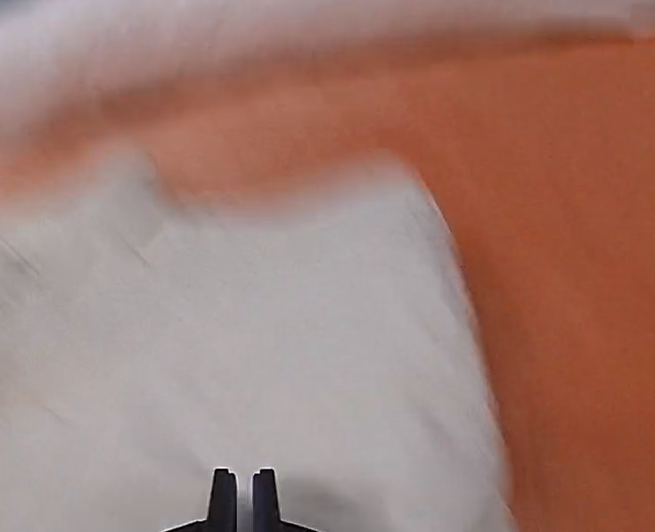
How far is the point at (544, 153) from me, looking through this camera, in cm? Close to 34.5 centimeters.
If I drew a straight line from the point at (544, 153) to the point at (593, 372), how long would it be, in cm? I'd say 19.4 centimeters.
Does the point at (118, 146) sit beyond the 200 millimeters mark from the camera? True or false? True.
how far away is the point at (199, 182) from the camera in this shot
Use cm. Maybe 40.9 centimeters.
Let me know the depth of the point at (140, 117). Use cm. Somewhere near 60.9 centimeters.
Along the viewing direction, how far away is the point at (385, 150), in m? Somewhere near 0.387 meters.
